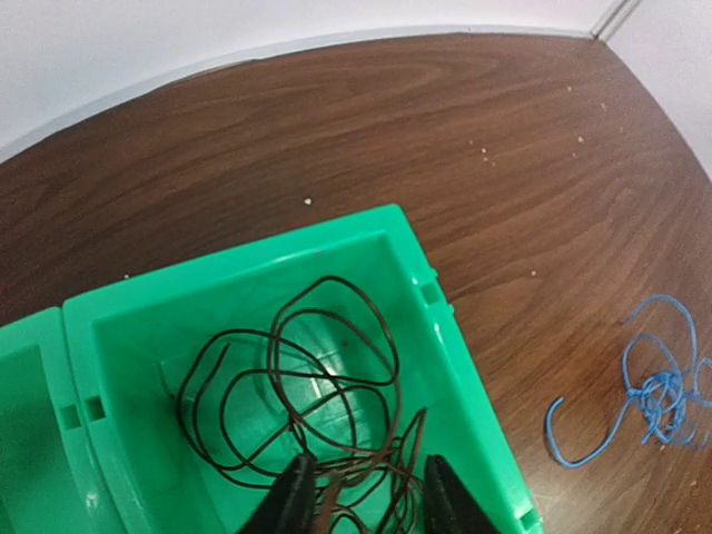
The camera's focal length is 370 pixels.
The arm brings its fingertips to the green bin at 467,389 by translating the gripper 32 millimetres to the right, 6 millimetres up and 27 millimetres forward.
